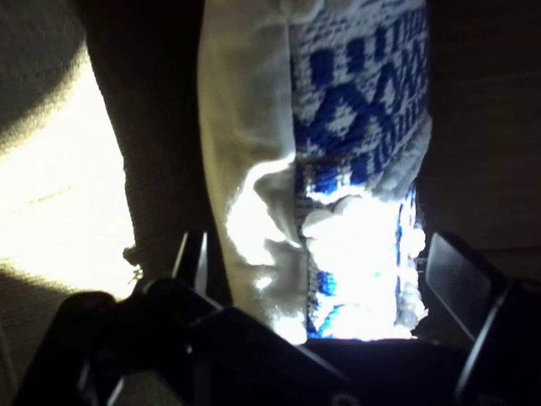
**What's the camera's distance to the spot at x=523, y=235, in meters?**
0.691 m.

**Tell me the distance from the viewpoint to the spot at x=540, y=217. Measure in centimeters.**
68.0 cm.

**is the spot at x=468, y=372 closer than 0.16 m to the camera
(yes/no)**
Yes.

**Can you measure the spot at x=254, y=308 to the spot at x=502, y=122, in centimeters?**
53.8 cm.

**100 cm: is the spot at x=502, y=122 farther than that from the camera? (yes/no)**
No.

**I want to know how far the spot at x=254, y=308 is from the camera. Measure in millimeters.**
249 mm.

